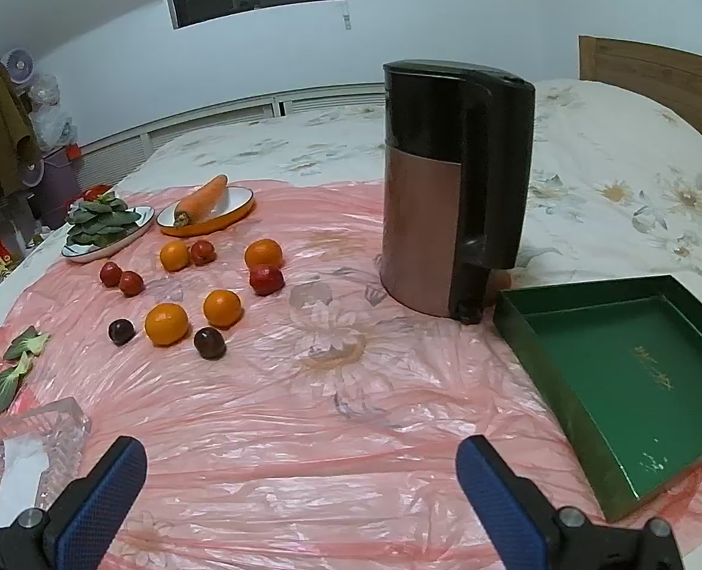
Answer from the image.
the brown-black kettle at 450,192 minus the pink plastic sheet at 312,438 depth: 3.0 inches
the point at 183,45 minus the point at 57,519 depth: 59.7 inches
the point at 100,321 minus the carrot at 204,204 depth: -8.1 inches
